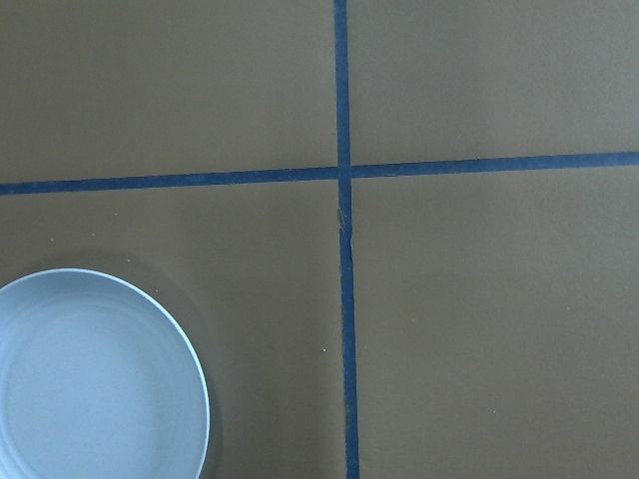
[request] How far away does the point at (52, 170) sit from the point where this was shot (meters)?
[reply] 0.399
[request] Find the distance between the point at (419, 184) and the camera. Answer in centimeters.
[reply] 36.6
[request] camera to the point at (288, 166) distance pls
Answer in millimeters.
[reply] 377
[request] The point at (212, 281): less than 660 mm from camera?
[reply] yes
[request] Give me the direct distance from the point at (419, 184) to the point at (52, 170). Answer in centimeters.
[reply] 31.3
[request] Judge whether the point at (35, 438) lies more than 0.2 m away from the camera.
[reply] yes
